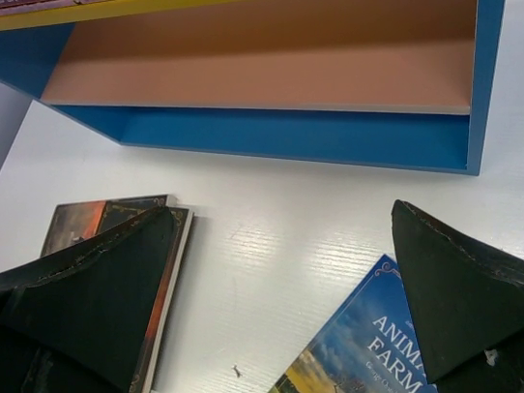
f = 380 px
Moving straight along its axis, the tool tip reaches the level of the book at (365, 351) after 9 mm.
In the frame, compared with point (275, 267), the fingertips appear higher.
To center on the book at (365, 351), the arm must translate right.
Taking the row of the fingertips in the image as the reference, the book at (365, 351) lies below it.
